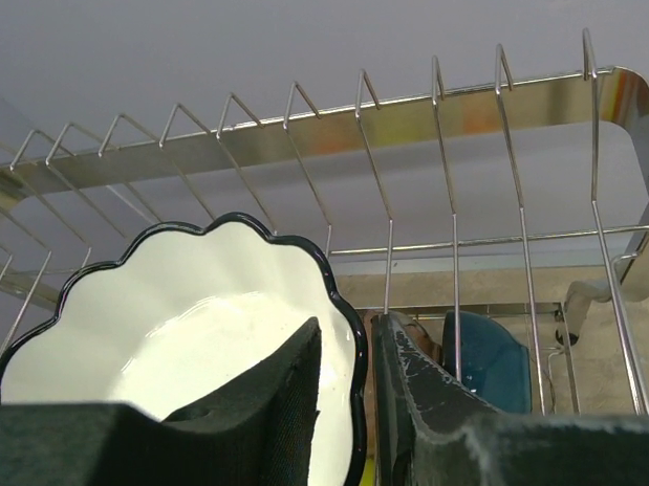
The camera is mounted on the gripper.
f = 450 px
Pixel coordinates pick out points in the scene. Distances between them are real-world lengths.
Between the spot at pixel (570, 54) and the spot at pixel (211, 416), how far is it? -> 36.0 centimeters
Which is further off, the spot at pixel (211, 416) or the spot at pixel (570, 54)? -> the spot at pixel (570, 54)
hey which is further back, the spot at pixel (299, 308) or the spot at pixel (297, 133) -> the spot at pixel (297, 133)
